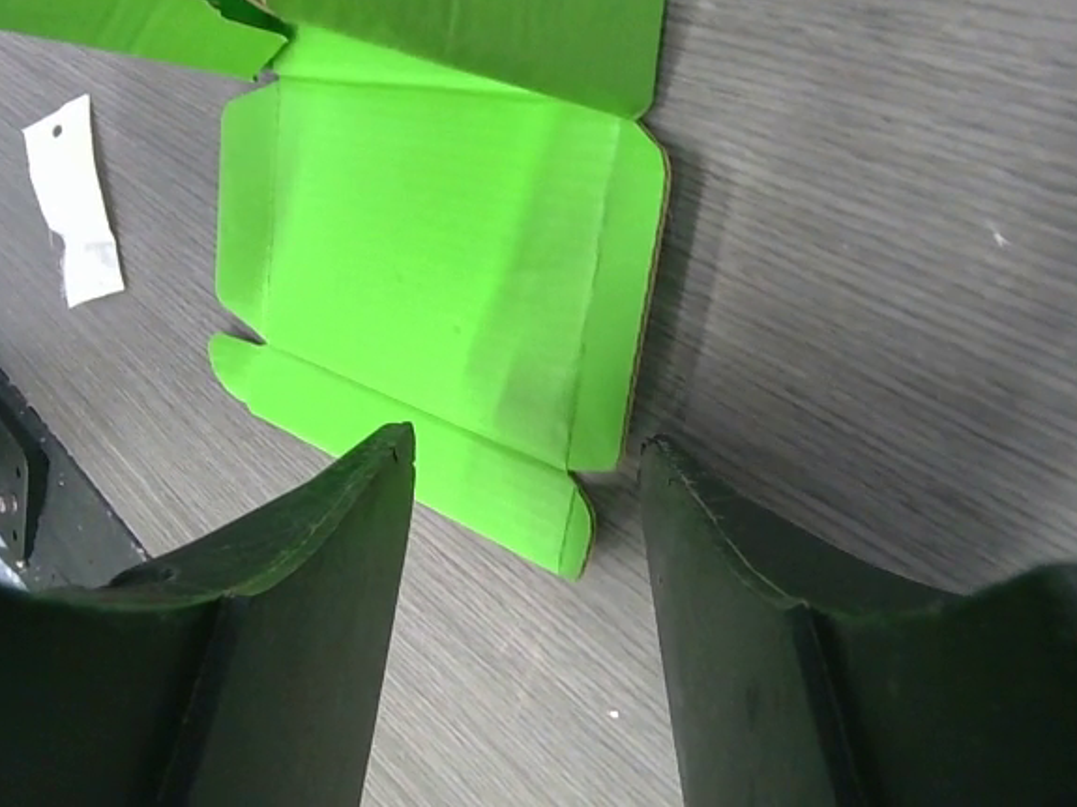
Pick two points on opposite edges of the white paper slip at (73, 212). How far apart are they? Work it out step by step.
Physical span ≈ 7.6 cm
Edges: (55, 112), (89, 298)
Span in the image = √((89 - 55)² + (298 - 112)²) = 189 px
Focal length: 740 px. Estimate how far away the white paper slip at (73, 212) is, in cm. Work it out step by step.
Distance = focal length × physical span / span in the image = 740 × 7.6 / 189 = 29.8 cm
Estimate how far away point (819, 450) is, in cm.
13.2
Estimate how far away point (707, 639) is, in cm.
9.3
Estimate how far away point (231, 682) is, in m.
0.062
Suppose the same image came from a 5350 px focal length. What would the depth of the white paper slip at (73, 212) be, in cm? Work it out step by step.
Distance = focal length × physical span / span in the image = 5350 × 7.6 / 189 = 215.1 cm
